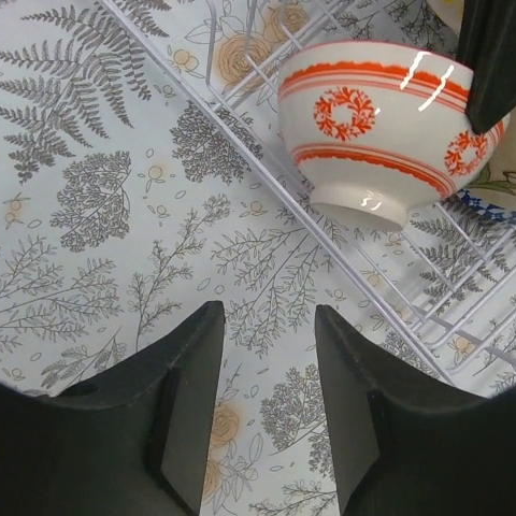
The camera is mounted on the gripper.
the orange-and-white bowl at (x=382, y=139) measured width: 8 centimetres
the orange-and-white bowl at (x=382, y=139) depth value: 17 centimetres
